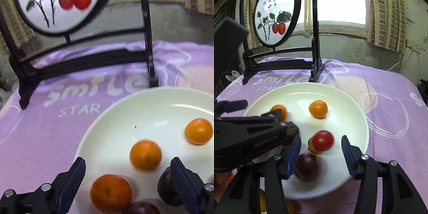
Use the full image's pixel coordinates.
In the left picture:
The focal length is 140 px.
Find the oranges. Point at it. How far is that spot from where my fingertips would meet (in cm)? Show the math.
Where the fingertips would meet: at (127, 160), depth ≈ 13.1 cm
Oranges: at (145, 155), depth ≈ 14.8 cm
Forward = object depth − fingertip depth = 14.8 − 13.1 = 1.7 cm
Right of the fingertips ≈ 2.0 cm
Down from the fingertips ≈ -0.1 cm
Straight-line distance = √(forward² + right² + down²) = √(1.7² + 2.0² + (-0.1)²) = 2.6 cm
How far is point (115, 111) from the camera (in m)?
0.20
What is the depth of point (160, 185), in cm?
13.1
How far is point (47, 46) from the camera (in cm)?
79.3
